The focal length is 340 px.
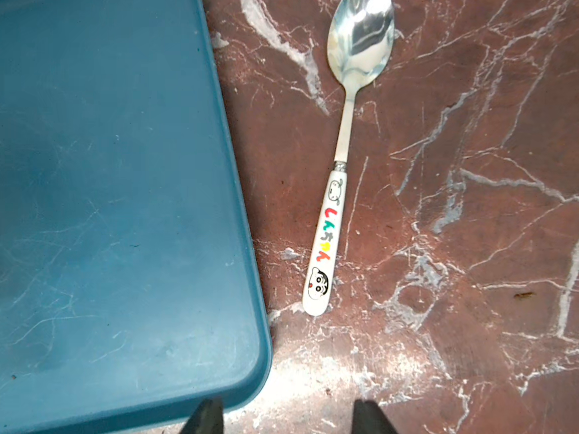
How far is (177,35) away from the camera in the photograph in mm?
210

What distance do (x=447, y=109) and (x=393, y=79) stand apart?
0.04m

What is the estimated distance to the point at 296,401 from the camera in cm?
21.3

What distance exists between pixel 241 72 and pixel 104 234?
0.13 m

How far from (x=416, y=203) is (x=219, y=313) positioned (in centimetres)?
13.8

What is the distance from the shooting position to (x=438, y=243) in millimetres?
207

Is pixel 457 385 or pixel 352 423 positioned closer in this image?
pixel 352 423

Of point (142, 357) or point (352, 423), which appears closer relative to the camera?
point (352, 423)

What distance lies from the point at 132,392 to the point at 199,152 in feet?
0.49

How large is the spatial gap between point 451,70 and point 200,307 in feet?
0.67

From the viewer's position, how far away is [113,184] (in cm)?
21.1

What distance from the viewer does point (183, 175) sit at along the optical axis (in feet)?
0.69

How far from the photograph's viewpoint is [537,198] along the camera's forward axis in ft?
0.67

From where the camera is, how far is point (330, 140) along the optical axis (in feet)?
0.69

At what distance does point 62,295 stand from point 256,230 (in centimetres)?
13.1

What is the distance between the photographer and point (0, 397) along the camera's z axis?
0.22m

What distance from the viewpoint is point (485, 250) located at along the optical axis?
0.20 meters

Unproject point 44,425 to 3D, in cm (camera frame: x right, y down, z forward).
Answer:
(-16.4, 13.0, 21.8)

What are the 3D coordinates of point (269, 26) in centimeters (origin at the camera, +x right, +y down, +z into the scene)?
(-1.3, -11.0, 21.2)

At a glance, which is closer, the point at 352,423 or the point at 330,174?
the point at 352,423

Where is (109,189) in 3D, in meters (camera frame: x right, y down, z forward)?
(-0.114, -0.016, 0.212)
